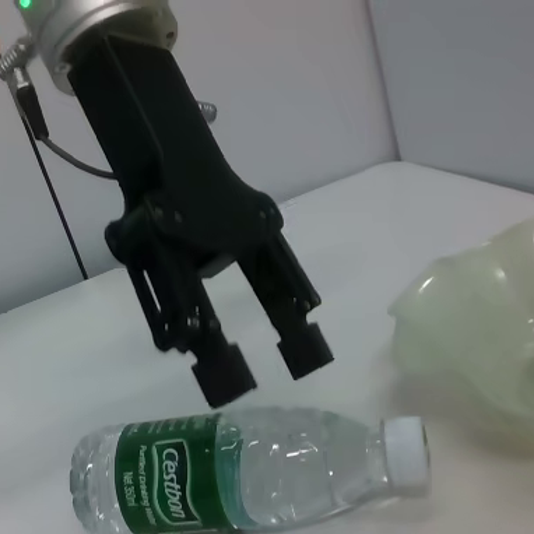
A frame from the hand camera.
[request] Do you know how wide the bottle is, in cm?
[reply] 6.1 centimetres.
[request] length the bottle please
Measure in cm.
[reply] 18.0 centimetres.
